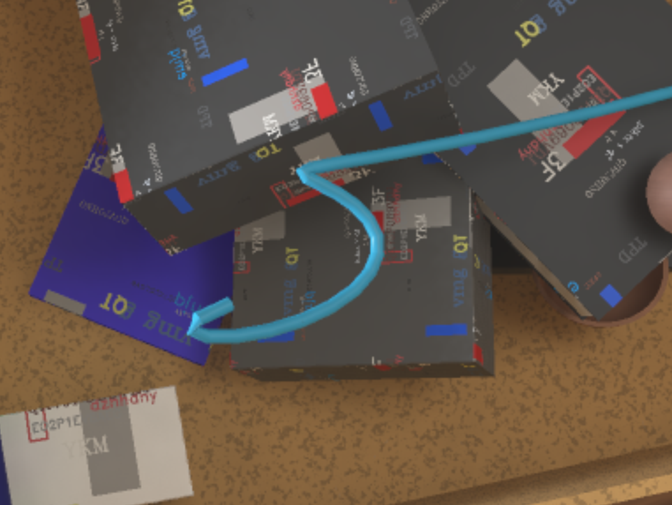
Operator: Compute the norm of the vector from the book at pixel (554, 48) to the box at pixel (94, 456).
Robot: ~34.2 cm
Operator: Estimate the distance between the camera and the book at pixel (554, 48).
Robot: ~66.8 cm
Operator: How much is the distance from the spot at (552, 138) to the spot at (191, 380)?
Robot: ~26.5 cm
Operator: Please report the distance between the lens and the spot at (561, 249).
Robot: ~66.3 cm
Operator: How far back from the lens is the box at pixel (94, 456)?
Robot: ~64.8 cm
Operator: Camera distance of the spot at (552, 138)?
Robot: ~66.6 cm
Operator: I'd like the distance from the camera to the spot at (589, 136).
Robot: ~66.7 cm
